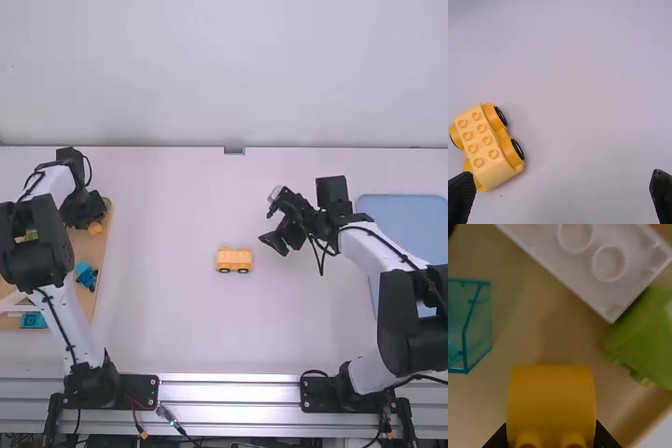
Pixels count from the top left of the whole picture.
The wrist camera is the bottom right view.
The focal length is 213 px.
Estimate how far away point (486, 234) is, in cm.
8.9
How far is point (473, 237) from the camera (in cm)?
9.0
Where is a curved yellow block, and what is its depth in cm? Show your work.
Pixel: (550, 397)
Edges: (506, 424), (595, 424)
Size in the image = 595 - 506 = 89 px
Physical size ≈ 3.2 cm
Distance = focal length × physical size / size in the image = 213 × 3.2 / 89 = 7.7 cm
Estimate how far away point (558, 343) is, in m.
0.103
